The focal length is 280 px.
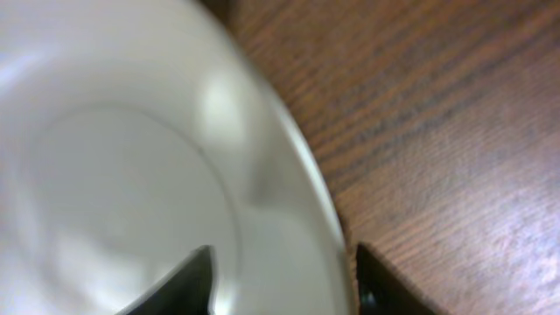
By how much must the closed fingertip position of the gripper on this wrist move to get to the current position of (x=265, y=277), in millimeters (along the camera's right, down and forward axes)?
(-5, 15, 21)

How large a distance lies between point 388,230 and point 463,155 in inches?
1.41

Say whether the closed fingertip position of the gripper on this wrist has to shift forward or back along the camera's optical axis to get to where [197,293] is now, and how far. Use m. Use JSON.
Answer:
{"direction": "back", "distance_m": 0.019}

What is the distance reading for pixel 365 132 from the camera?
100 mm

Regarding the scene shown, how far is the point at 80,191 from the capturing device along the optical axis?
13.2 centimetres

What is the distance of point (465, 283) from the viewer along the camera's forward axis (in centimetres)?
9.9

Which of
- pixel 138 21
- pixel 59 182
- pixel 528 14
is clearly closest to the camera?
pixel 528 14

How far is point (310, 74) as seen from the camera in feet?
0.335

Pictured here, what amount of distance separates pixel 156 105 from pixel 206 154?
0.097ft

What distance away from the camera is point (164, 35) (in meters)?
0.111

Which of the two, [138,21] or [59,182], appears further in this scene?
[59,182]

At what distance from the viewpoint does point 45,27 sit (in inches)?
4.76

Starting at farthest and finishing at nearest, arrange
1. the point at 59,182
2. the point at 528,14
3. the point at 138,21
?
the point at 59,182, the point at 138,21, the point at 528,14

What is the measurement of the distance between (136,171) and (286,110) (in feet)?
0.235

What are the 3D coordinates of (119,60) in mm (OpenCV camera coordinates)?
(-66, -40, 117)

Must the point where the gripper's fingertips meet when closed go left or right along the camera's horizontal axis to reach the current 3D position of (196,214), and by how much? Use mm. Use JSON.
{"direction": "left", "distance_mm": 34}

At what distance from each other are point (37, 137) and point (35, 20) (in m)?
0.052

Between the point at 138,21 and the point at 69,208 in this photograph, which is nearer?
the point at 138,21

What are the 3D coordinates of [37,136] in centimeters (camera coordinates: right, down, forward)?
(-11.3, -1.0, 13.3)

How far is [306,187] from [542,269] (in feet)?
0.270

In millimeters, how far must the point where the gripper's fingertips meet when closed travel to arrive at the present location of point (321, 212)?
25

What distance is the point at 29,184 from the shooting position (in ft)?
0.450

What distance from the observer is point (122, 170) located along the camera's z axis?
125 mm

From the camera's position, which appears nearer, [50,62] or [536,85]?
[536,85]

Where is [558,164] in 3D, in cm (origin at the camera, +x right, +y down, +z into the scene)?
(8.8, 0.3, 8.8)

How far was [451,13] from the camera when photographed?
90 millimetres

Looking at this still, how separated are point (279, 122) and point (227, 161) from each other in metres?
0.026
